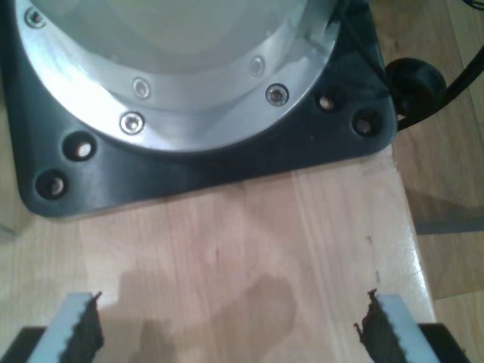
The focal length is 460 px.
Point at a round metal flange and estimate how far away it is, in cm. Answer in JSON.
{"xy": [206, 109], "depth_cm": 16.7}
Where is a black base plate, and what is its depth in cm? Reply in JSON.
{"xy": [122, 174], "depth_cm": 17.6}
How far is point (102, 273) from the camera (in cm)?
17.5
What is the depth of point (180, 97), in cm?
16.3
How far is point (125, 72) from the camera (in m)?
0.157
